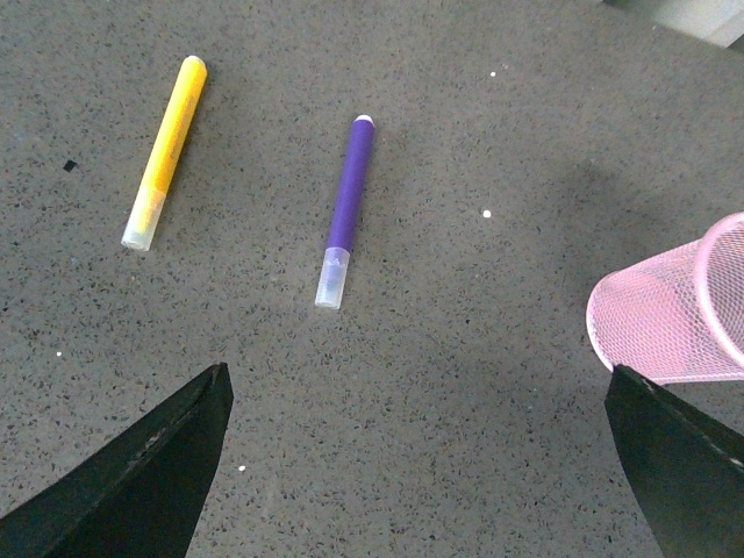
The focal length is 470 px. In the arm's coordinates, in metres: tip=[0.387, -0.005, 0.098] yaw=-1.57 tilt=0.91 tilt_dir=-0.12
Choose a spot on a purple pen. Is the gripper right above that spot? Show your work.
Purple pen: at (331, 281)
Where the gripper would land: (334, 433)
Offset right in the image ≈ -0.007 m
Offset up in the image ≈ 0.086 m
Image right, in the arm's axes = (cos(yaw), sin(yaw)) = (cos(-1.57), sin(-1.57)) = (0.001, -1.000)
Image up, in the arm's axes = (-sin(yaw), cos(yaw)) = (1.000, 0.001)
Move = offset right × image right + offset up × image up = -0.007 × (0.001, -1.000) + 0.086 × (1.000, 0.001) = (0.086, 0.007) m
New position = tip + move = (0.387, -0.005) + (0.086, 0.007) = (0.473, 0.002) m
Distance to move = √(0.086² + 0.007²) = 0.086 m
Lined up (within 0.02 m)? 0.086 ≥ 0.02, so no
